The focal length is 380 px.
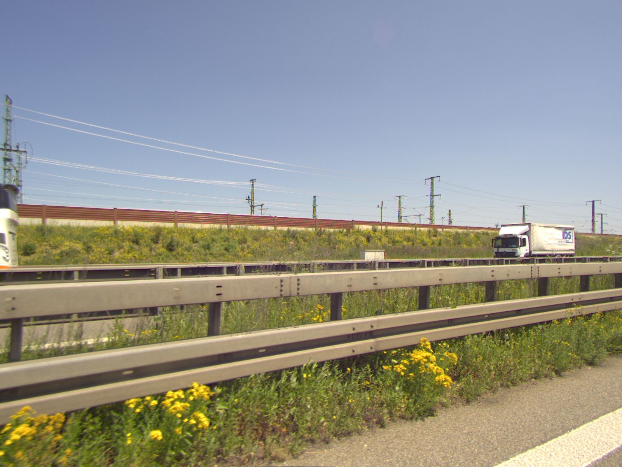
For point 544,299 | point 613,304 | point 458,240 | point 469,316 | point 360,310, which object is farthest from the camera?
point 458,240

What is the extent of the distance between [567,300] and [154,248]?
92.3 feet

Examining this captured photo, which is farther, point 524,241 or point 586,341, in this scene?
point 524,241

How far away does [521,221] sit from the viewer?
3481 cm

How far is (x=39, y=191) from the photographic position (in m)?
11.9

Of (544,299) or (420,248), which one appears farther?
(420,248)

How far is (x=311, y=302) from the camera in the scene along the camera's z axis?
15.3ft

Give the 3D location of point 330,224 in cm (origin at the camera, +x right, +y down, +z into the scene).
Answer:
(216, -97, 4308)

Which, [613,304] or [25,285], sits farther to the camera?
[613,304]

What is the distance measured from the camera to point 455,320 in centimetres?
434

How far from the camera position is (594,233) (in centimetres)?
7081

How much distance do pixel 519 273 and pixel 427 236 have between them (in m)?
42.7

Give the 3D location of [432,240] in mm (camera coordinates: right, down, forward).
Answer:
(13950, 789, 44610)

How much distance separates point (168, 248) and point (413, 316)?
28.5m

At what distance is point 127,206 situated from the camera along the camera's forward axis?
32074 mm

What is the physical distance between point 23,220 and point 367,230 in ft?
111

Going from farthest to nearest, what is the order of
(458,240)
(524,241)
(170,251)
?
(458,240) > (524,241) > (170,251)

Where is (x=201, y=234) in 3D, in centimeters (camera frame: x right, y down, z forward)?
(-946, 7, 3260)

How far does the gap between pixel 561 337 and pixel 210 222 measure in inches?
1323

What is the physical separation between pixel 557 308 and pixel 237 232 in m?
30.9

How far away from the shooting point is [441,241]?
45810 mm

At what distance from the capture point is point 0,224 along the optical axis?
11092 mm

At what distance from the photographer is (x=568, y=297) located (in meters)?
5.72
